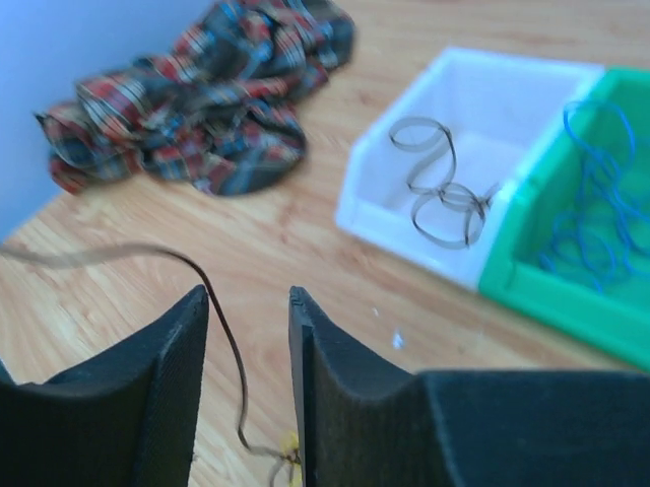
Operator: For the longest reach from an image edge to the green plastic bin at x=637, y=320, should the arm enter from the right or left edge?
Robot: left
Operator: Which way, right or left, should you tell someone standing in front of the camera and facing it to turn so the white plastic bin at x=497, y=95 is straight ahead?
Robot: left
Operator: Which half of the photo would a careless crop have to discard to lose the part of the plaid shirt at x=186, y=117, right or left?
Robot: left
